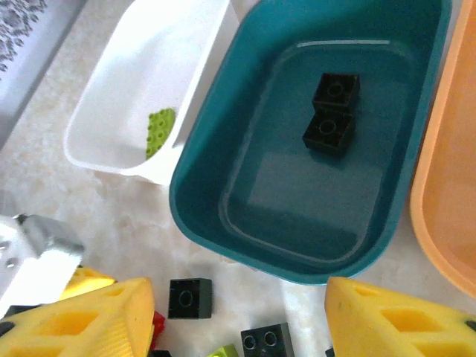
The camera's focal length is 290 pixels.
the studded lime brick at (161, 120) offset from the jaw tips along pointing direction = 27.2 centimetres.
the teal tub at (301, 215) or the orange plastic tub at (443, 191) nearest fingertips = The teal tub.
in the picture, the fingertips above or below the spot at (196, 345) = Above.
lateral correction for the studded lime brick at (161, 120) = Left.
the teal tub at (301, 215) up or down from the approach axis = Down.
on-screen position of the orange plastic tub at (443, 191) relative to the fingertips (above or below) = Above.
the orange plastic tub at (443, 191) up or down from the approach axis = Down.
